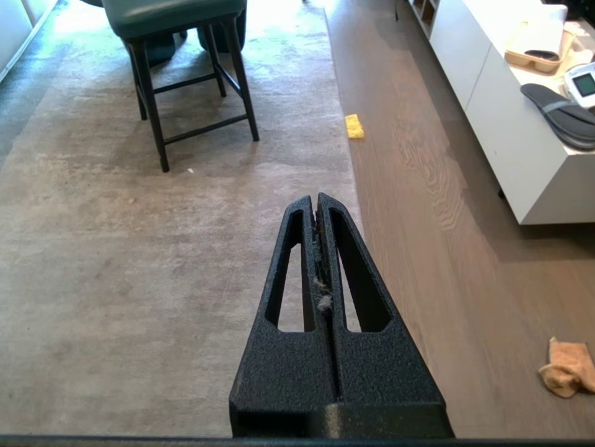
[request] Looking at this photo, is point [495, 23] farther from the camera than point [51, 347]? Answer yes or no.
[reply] Yes
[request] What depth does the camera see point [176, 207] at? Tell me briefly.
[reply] I'd say 4.8 ft.
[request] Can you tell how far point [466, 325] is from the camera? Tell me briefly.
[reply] Roughly 3.9 ft.
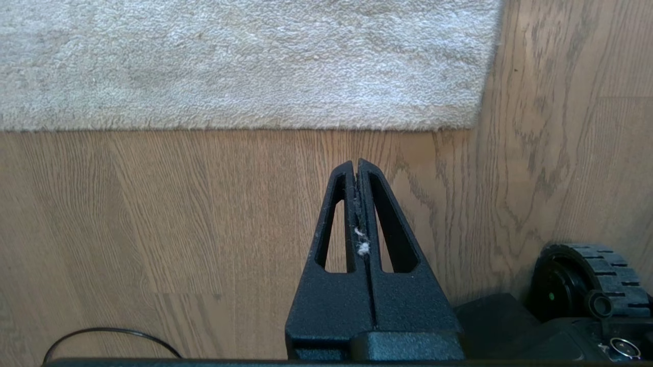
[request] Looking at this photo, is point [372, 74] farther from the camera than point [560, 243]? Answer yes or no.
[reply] No
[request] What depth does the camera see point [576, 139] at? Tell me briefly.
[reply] I'd say 1.4 ft.
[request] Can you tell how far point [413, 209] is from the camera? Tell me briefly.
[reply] Roughly 1.6 ft.
